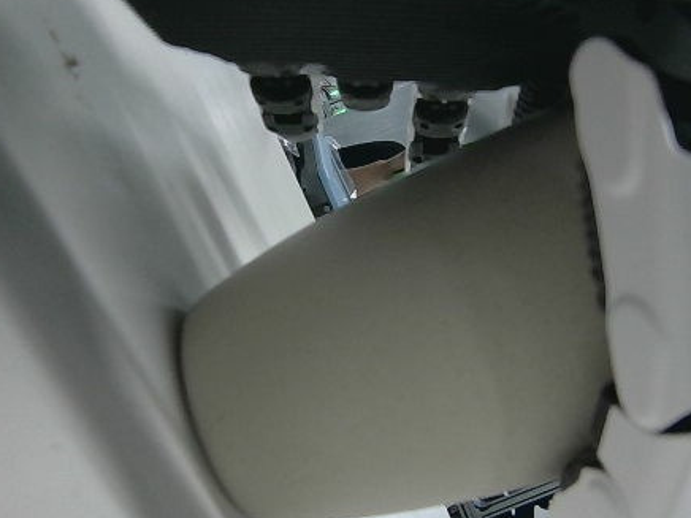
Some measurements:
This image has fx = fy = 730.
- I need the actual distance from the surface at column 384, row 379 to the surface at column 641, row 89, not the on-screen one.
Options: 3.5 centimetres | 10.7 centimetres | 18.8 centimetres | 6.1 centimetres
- 6.1 centimetres
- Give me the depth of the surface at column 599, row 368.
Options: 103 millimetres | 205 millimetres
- 103 millimetres
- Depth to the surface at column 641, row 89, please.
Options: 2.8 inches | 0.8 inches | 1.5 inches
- 2.8 inches
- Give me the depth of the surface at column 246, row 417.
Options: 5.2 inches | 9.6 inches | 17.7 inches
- 5.2 inches
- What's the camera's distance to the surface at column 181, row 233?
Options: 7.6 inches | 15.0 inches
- 7.6 inches
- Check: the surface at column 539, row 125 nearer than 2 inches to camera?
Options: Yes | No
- No
